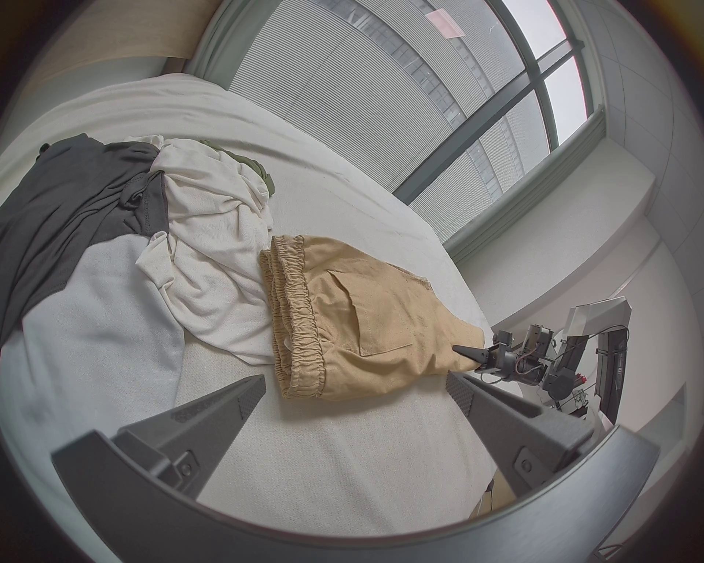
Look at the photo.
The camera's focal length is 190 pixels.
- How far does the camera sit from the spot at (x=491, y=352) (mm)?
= 335
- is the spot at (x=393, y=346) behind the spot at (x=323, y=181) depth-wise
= no
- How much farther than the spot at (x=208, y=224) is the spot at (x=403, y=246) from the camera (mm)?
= 455
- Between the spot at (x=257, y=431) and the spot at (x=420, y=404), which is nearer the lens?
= spot at (x=257, y=431)
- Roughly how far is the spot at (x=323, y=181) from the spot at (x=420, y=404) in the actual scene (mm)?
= 564
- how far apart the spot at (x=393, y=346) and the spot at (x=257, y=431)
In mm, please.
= 161
